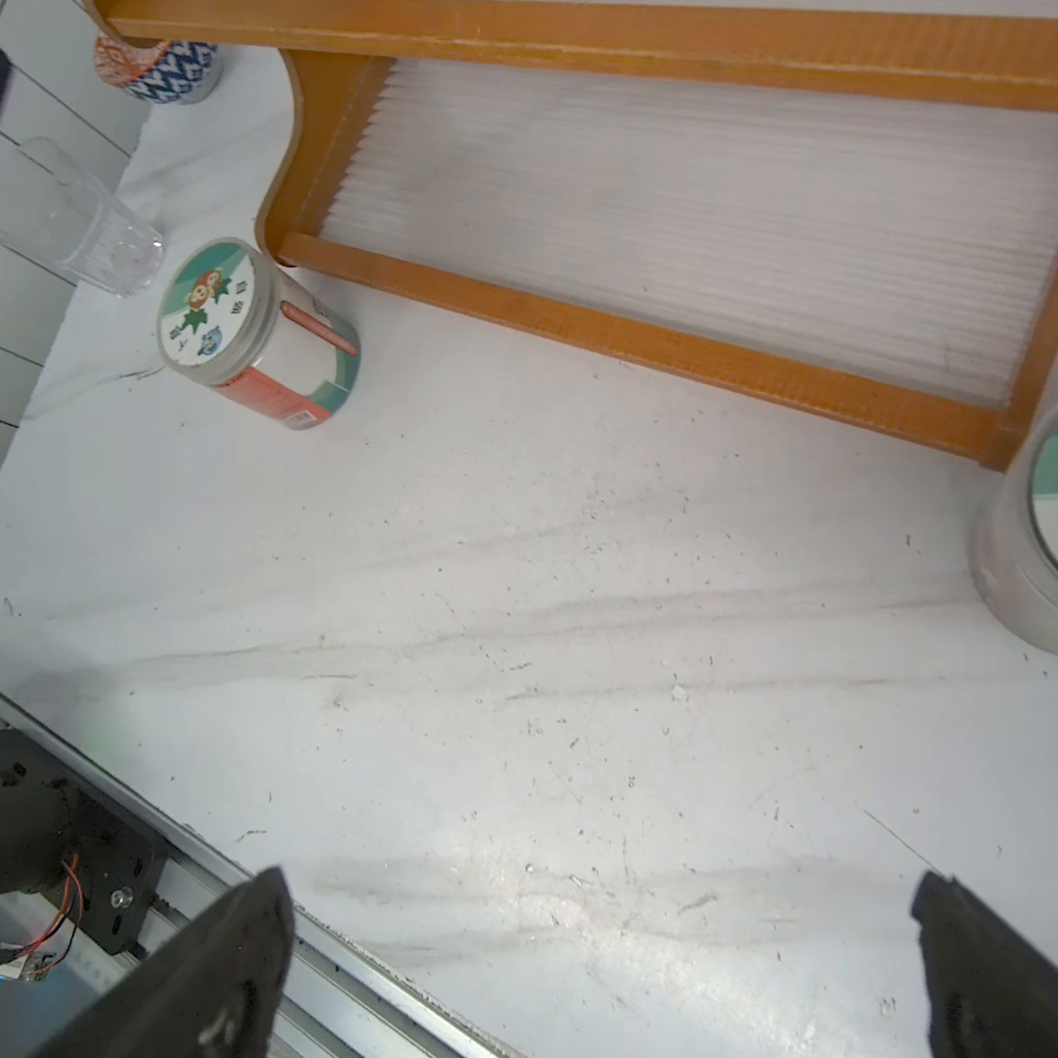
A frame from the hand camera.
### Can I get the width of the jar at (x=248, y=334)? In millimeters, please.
78

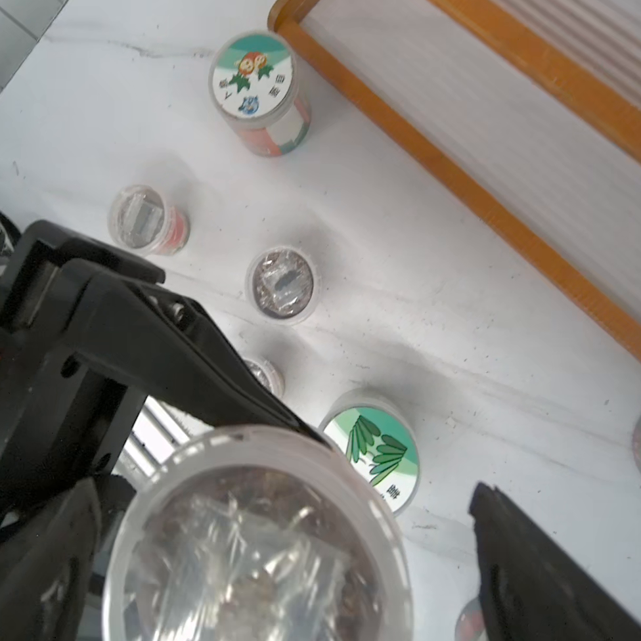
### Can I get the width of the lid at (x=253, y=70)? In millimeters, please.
77

